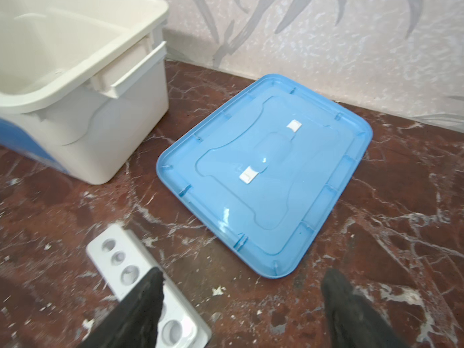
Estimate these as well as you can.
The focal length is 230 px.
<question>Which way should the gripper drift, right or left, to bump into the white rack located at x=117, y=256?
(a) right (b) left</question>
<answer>(b)</answer>
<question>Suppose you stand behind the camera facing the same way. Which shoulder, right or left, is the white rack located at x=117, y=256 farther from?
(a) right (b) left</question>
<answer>(a)</answer>
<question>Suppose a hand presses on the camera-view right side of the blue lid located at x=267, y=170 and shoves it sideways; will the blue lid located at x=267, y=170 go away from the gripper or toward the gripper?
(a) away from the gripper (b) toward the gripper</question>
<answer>(b)</answer>
